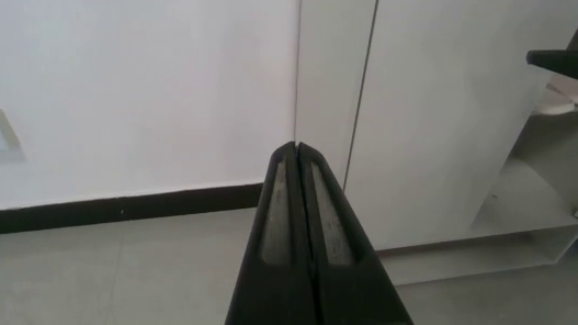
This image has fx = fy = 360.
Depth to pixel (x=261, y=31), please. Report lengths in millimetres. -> 650
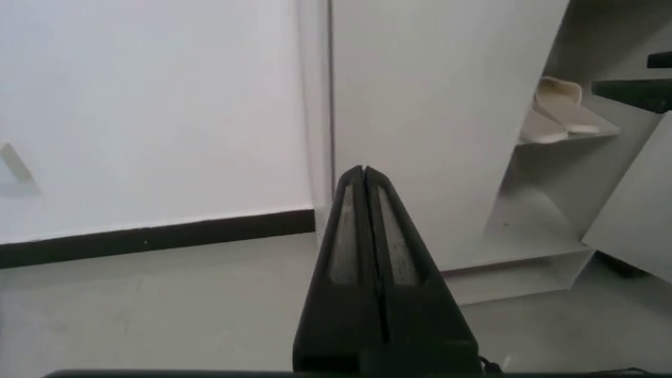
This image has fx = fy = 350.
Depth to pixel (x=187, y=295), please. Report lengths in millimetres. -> 748
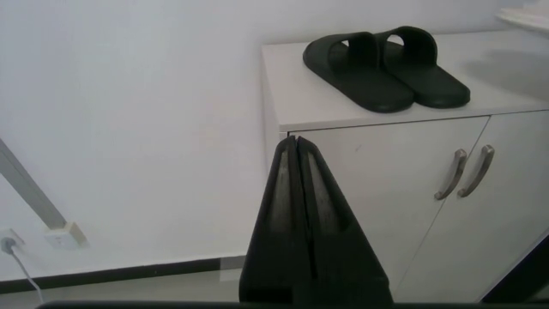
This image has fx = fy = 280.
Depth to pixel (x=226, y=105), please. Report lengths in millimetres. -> 632
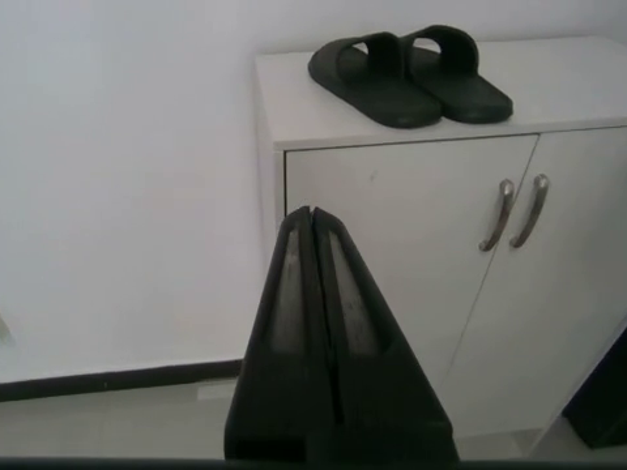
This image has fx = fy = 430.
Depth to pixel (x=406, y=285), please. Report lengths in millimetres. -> 562
